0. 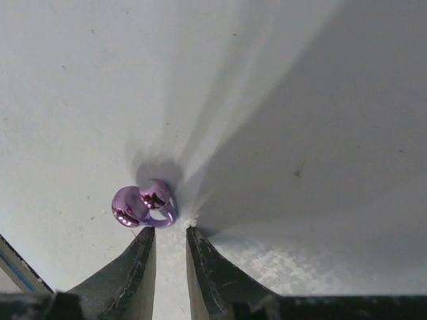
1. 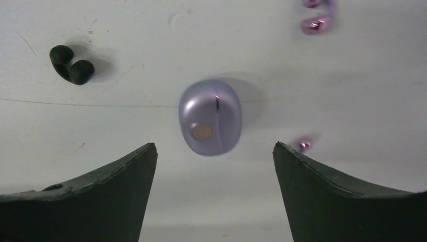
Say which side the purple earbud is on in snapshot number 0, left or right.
left
